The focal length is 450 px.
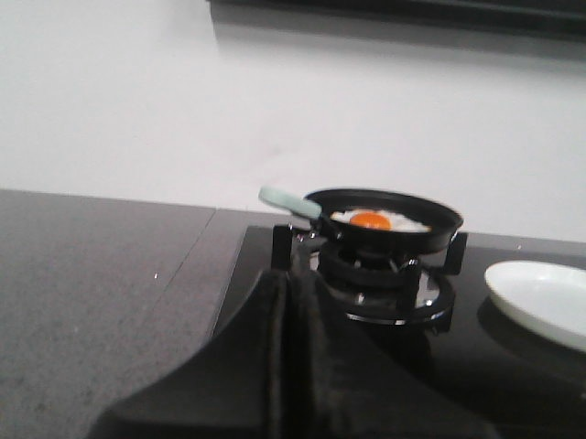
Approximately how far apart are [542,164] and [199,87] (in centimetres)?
56.0

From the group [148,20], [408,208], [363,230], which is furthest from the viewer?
[148,20]

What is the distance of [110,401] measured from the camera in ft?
0.941

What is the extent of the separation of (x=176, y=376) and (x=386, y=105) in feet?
2.223

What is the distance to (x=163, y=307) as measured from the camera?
1.337 feet

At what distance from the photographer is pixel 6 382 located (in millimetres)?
294

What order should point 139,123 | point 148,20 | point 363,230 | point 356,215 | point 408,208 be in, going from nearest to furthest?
1. point 363,230
2. point 356,215
3. point 408,208
4. point 148,20
5. point 139,123

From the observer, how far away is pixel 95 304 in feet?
1.326

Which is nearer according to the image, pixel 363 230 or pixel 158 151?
pixel 363 230

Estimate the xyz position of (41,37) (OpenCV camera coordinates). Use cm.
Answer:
(-37.4, -24.1, 67.1)

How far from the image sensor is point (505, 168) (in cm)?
73.1

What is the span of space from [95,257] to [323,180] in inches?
14.57

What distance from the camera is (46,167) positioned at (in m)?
0.732

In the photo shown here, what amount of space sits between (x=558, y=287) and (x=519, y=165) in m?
0.271

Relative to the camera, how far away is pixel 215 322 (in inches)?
15.39

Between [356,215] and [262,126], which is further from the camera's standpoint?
[262,126]

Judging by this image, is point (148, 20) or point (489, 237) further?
point (489, 237)

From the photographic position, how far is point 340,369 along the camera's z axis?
7.3 centimetres

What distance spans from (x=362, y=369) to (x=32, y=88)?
771mm

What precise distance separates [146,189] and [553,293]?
23.40 inches

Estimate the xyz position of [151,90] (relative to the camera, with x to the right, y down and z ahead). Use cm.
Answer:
(-21.9, -16.8, 69.6)

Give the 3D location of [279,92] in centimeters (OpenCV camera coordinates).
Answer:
(-2.2, -16.5, 69.7)

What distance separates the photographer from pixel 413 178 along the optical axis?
0.737m
